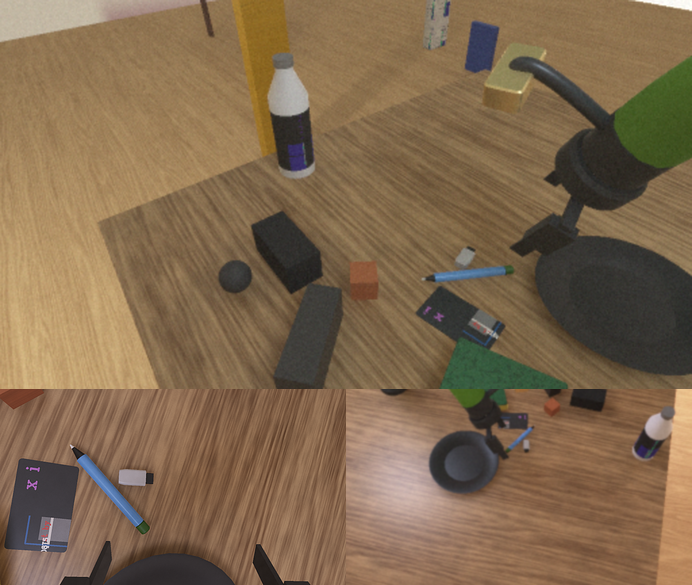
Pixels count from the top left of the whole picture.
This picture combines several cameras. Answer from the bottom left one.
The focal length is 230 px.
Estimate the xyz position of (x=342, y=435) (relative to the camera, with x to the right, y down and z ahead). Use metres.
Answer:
(0.238, -0.073, 0.322)

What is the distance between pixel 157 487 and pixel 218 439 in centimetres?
9.3

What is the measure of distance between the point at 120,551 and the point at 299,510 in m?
0.23

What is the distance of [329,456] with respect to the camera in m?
0.32

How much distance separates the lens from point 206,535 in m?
0.27

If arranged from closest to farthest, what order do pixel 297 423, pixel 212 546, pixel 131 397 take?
pixel 131 397 → pixel 212 546 → pixel 297 423

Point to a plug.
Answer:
[135, 477]

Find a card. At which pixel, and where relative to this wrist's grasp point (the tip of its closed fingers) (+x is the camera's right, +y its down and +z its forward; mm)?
(42, 506), offset (-134, -29, 52)

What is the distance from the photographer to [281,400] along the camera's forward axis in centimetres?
29.6

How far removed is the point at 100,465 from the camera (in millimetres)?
237

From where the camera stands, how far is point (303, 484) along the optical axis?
304mm

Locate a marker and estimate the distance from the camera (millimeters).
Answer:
(110, 491), 228 millimeters

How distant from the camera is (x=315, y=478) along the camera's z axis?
0.31 m

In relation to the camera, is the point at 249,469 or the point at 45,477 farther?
the point at 249,469

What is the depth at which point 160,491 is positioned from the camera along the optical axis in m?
0.25

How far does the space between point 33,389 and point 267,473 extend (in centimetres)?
26.9

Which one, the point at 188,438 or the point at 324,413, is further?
the point at 324,413

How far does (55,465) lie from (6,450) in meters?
0.04

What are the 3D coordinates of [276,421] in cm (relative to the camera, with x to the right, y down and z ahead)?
(13.4, -8.4, 29.4)

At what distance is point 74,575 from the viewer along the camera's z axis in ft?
0.75
